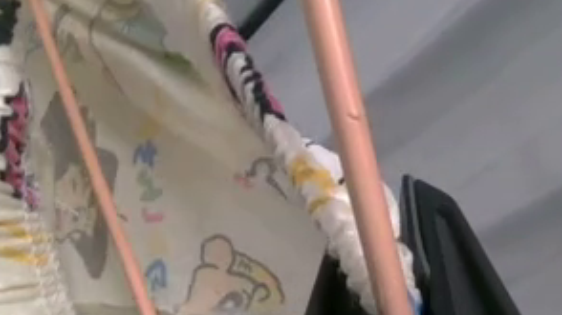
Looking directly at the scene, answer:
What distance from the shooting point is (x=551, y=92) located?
112.6cm

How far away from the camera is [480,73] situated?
1.243m

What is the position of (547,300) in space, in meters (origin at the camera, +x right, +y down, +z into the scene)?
(0.514, 0.274, 1.129)

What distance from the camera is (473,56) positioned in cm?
125.5

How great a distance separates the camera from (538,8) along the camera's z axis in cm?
114.5

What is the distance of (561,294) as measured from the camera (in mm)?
1108

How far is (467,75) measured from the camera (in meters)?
1.267

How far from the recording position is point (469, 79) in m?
1.267

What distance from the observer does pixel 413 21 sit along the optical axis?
1351mm

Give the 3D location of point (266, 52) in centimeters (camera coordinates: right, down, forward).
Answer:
(-3.3, -28.3, 172.6)

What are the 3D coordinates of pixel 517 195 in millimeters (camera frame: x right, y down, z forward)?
(463, 73, 1173)

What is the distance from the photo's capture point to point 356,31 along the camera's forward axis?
1.472m
